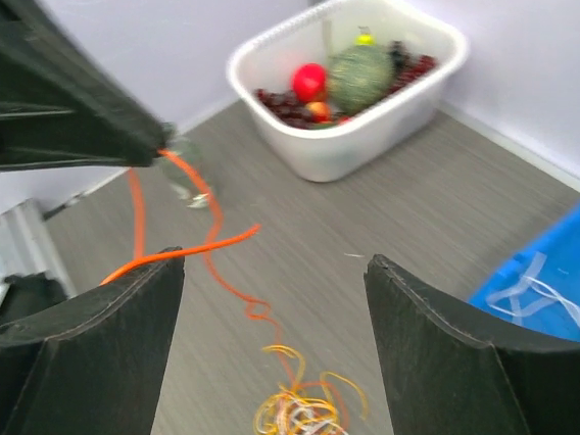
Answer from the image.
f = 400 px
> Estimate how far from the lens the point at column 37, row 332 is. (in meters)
0.071 meters.
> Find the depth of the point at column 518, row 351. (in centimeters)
5.6 centimeters.
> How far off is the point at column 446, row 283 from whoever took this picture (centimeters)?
56.1 centimeters.
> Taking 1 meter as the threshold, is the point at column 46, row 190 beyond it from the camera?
No.
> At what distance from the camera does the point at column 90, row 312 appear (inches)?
3.4 inches.
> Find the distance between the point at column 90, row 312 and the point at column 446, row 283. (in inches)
21.6 inches.
